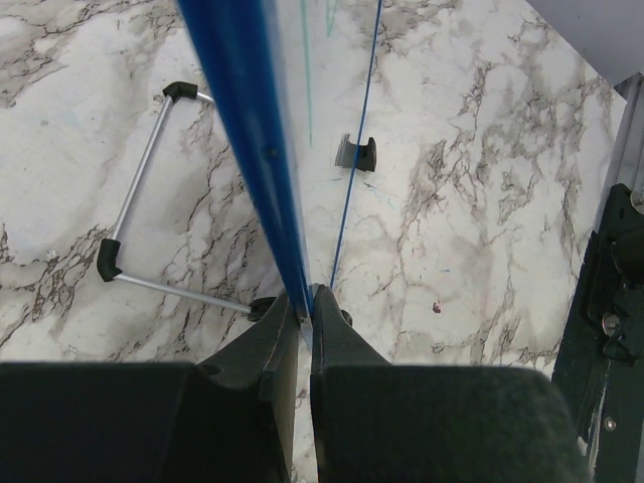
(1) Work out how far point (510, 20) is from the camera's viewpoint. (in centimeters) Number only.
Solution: 48.9
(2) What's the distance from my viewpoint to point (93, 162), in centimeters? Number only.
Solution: 26.0
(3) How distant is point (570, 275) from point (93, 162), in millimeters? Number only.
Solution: 449
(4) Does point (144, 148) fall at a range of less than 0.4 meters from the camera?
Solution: Yes
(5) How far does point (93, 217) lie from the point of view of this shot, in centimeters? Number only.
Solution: 25.1
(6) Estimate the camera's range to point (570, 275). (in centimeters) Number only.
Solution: 41.3
